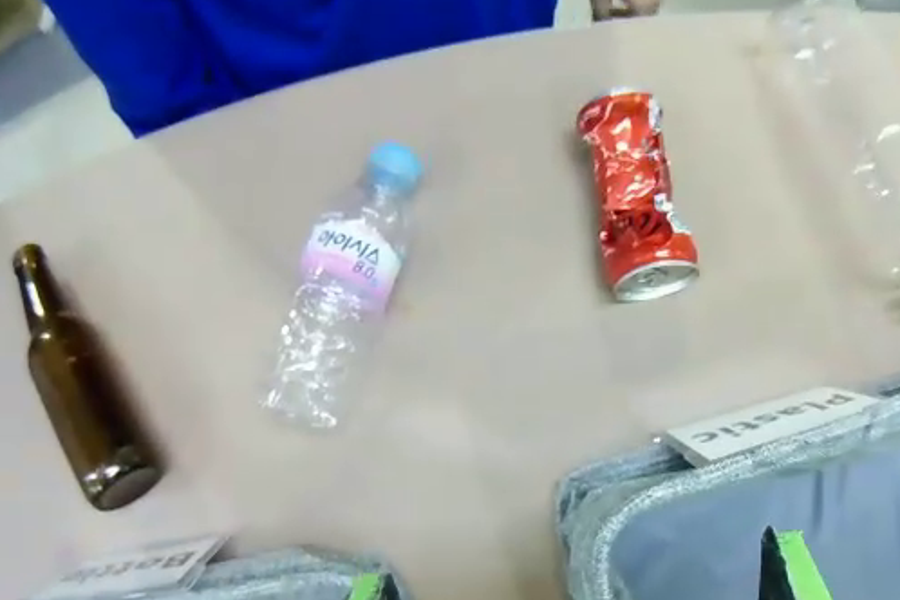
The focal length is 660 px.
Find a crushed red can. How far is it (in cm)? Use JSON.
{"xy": [646, 244], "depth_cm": 35.5}
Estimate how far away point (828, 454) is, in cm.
28.0
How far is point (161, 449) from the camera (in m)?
0.35
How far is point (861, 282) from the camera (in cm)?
40.6
